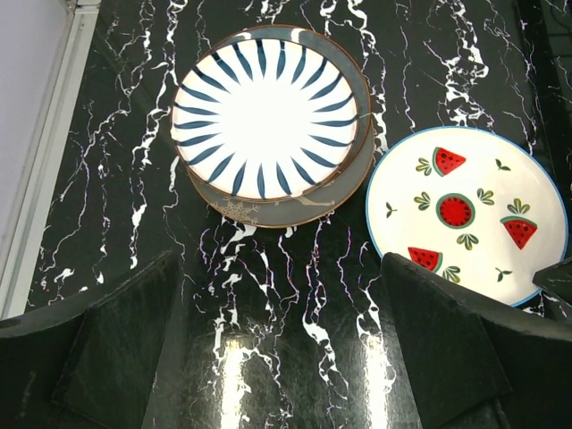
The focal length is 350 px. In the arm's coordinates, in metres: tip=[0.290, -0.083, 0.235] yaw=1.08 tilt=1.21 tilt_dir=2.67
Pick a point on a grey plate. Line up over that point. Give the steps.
Grey plate: at (300, 210)
Spot straight below the gripper: (294, 309)
Offset right in the image ≈ 0.007 m
Offset up in the image ≈ 0.099 m
Image right, in the arm's axes = (cos(yaw), sin(yaw)) = (cos(1.08), sin(1.08)) = (0.471, 0.882)
Image up, in the arm's axes = (-sin(yaw), cos(yaw)) = (-0.882, 0.471)
Move = offset right × image right + offset up × image up = 0.007 × (0.471, 0.882) + 0.099 × (-0.882, 0.471) = (-0.084, 0.053) m
Goal = tip + move = (0.290, -0.083) + (-0.084, 0.053) = (0.206, -0.030) m
Distance to move = √((-0.084)² + 0.053²) = 0.099 m
Lined up to begin with (within 0.02 m)? 0.099 ≥ 0.02, so no
